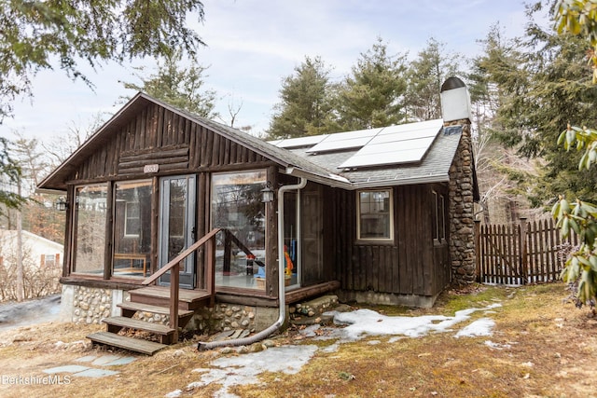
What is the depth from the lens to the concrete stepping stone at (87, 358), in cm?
512.9
